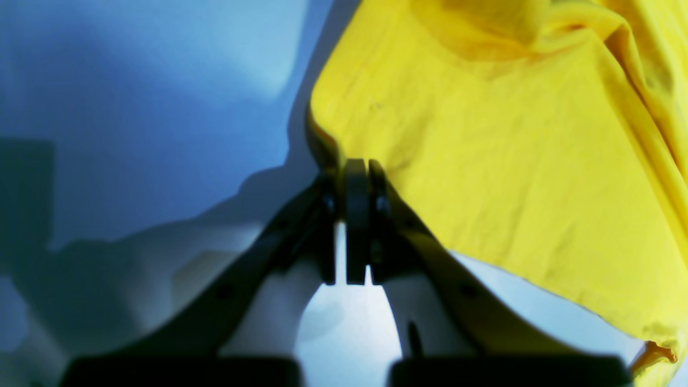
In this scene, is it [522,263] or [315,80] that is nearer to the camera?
[315,80]

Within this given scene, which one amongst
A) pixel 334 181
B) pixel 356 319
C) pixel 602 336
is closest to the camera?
pixel 334 181

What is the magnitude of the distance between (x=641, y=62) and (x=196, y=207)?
0.294 metres

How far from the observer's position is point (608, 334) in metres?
0.229

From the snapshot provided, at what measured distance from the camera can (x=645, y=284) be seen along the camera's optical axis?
221mm

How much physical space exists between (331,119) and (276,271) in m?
0.084

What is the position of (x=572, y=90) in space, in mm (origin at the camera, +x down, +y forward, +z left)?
(-67, 181, -140)

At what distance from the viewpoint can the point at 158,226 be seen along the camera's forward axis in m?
0.116

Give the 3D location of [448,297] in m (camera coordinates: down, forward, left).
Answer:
(0.021, 0.061, -0.020)

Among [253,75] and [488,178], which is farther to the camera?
[488,178]

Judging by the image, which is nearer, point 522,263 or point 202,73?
point 202,73

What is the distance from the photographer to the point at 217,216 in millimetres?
123

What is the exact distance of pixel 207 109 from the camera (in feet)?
0.388

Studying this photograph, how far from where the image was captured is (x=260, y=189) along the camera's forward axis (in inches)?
5.05

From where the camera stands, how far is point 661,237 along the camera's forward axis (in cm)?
22.4

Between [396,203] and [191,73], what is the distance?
96 millimetres

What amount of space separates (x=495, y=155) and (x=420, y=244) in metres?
0.123

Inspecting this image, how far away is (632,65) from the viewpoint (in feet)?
0.643

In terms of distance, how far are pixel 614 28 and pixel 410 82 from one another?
0.156 m

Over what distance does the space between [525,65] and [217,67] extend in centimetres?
16.5

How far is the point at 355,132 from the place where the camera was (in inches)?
5.44

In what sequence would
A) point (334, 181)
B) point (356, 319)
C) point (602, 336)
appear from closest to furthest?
point (334, 181) < point (356, 319) < point (602, 336)

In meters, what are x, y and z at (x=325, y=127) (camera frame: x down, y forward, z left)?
(-0.032, 0.134, 0.011)
